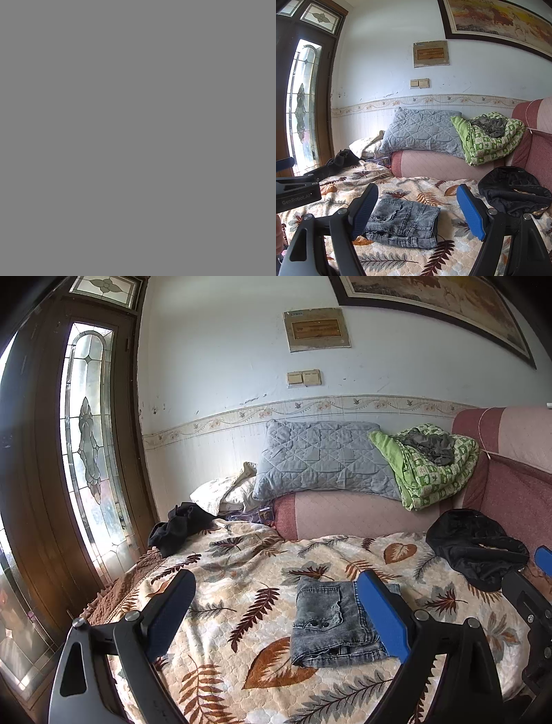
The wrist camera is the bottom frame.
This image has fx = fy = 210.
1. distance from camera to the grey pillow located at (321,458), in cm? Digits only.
79.2
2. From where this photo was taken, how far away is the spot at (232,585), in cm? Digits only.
54.2
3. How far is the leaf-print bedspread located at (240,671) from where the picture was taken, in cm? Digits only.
30.0
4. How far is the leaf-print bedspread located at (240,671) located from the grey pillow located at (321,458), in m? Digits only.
0.740
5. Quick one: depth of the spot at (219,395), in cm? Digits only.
101.9
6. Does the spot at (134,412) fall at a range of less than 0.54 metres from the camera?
No.
